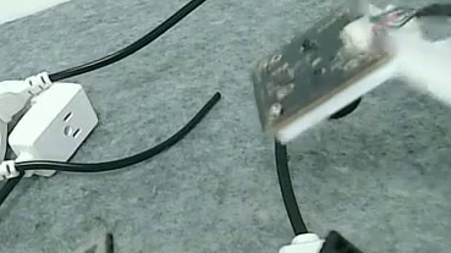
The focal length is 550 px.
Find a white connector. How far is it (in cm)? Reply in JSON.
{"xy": [60, 119], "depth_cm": 29.3}
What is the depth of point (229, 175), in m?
0.276
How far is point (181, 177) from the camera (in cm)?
28.0
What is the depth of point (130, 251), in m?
0.252
